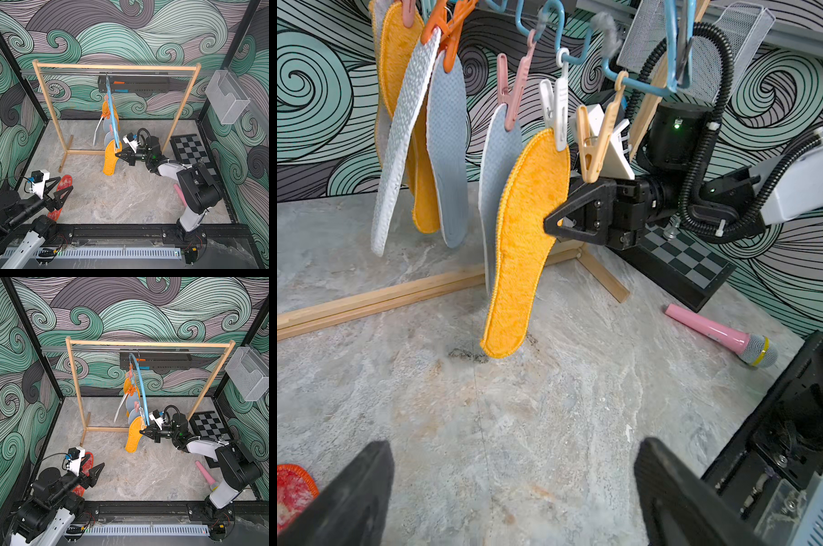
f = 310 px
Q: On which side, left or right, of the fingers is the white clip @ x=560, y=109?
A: Right
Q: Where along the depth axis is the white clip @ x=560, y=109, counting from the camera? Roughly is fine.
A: About 280 millimetres
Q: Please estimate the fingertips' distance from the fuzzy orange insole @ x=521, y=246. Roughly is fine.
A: About 239 millimetres
